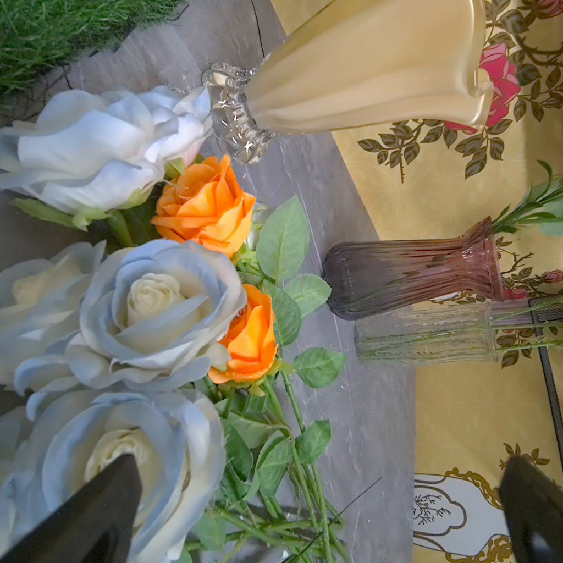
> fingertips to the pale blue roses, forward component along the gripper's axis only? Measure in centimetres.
7.9 centimetres
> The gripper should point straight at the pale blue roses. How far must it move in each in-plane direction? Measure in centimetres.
7.4 centimetres to the left and 0.1 centimetres up
